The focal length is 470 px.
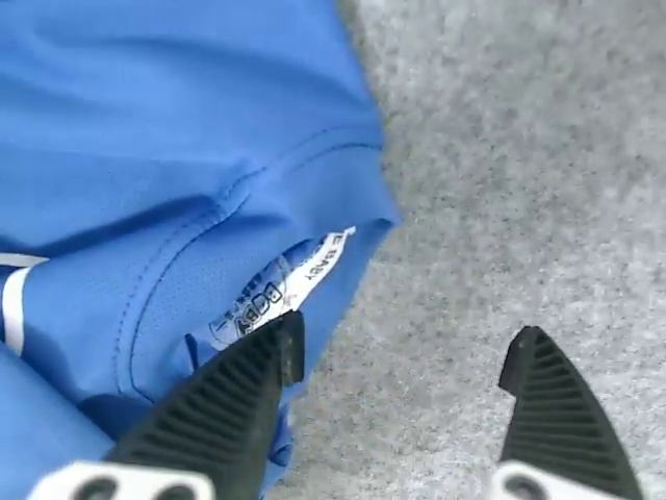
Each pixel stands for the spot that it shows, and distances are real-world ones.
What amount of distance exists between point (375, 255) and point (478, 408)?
0.237 feet

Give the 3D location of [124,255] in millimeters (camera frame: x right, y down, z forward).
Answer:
(-59, 1, 128)

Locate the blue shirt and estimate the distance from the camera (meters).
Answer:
(157, 125), 0.121 meters

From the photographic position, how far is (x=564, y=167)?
0.447ft

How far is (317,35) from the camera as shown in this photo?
0.114 m

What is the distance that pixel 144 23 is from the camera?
11.2 centimetres

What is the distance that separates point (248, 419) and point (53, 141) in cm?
8.9

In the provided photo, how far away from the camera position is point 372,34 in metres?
0.121

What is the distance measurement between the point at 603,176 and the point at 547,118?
0.99 inches

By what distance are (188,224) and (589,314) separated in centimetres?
12.9

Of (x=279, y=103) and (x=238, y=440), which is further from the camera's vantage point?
(x=279, y=103)

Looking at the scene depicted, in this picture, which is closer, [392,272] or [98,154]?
[98,154]

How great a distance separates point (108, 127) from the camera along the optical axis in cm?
12.2

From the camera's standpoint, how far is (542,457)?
0.268 feet

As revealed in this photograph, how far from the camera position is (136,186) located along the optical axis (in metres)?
0.127

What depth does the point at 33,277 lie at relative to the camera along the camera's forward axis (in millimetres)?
130

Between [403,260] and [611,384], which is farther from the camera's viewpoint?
[611,384]

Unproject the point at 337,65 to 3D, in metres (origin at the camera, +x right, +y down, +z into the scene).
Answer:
(-0.001, -0.046, 0.117)
